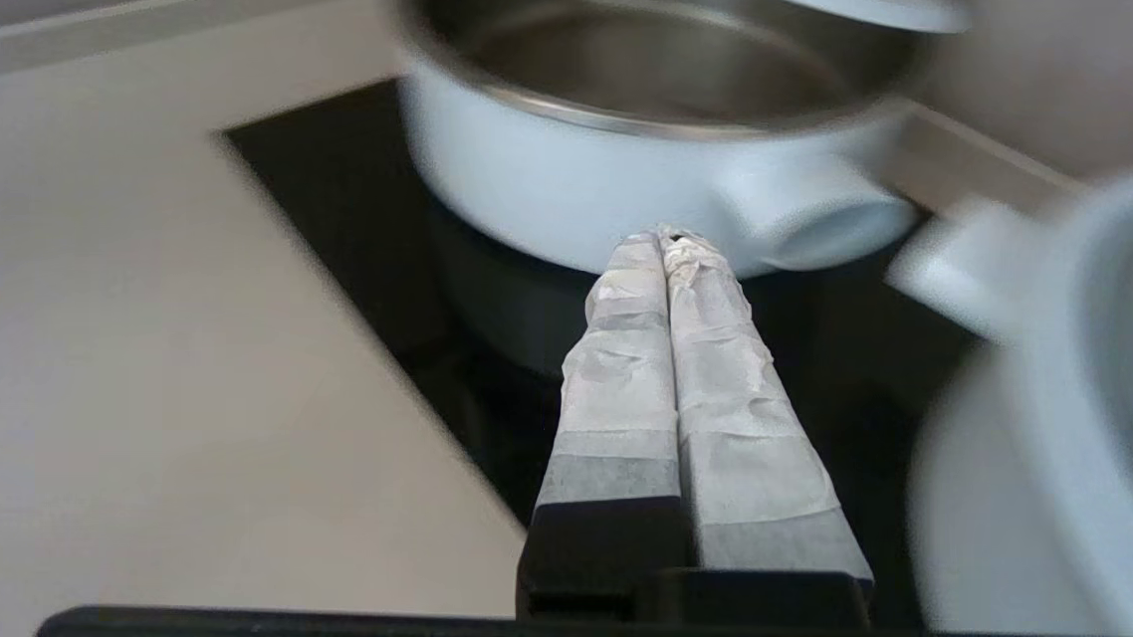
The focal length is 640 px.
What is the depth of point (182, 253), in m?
0.38
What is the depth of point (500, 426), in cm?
31.1
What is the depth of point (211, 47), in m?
0.54
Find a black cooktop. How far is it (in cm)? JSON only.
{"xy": [469, 307], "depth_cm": 36.1}
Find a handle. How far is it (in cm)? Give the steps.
Location: (818, 217)
Edge pixels: (809, 161), (826, 266)
Size in pixels = √((826 − 809)² + (266 − 161)²) = 106 px
True size ≈ 5.2 cm
Distance from the camera = focal length × true size / size in pixels = 640 × 5.2 / 106 = 31.4 cm
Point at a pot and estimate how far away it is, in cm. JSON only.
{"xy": [730, 86], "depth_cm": 51.4}
